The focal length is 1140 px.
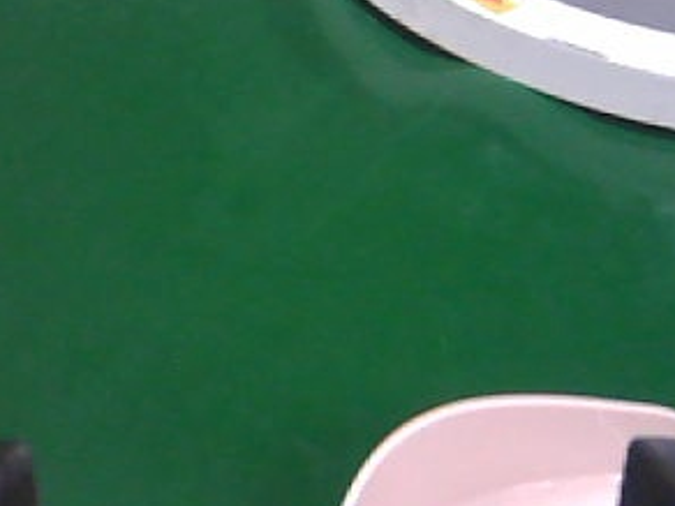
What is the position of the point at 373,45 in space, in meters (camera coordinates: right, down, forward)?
(0.020, -0.118, 0.643)

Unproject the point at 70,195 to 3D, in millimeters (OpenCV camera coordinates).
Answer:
(-125, -27, 534)

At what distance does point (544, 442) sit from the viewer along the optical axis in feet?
1.358

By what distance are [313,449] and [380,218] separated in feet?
0.453

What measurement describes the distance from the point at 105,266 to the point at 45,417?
8.4cm

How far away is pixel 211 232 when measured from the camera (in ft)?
1.721

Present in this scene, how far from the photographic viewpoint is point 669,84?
582mm

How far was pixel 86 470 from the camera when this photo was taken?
426 millimetres

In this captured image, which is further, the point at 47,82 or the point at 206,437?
the point at 47,82

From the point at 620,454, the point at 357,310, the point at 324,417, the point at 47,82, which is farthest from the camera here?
the point at 47,82

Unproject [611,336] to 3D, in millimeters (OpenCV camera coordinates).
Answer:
(118, 36, 494)

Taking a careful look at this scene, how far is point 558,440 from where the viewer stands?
0.414 meters

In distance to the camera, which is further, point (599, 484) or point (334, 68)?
point (334, 68)

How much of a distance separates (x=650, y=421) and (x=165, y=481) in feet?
0.586

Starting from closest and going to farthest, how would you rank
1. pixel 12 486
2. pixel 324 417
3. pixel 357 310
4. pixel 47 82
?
pixel 12 486 < pixel 324 417 < pixel 357 310 < pixel 47 82

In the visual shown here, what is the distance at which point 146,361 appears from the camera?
1.529ft

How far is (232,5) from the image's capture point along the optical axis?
2.173 ft

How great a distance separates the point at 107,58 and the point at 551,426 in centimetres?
33.3

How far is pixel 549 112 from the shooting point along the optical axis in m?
0.607

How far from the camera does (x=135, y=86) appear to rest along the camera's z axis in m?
0.601

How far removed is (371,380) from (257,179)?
13.3 centimetres

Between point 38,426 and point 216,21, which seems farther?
point 216,21

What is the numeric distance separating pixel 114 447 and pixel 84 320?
6.7cm
